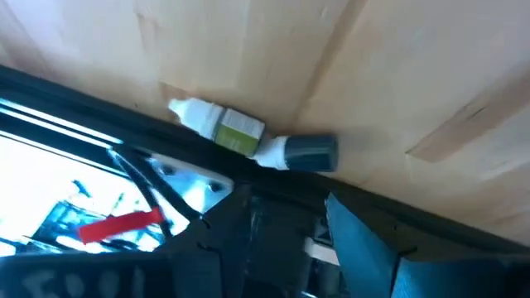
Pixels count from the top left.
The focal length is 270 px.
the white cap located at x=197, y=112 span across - 1.5 centimetres.
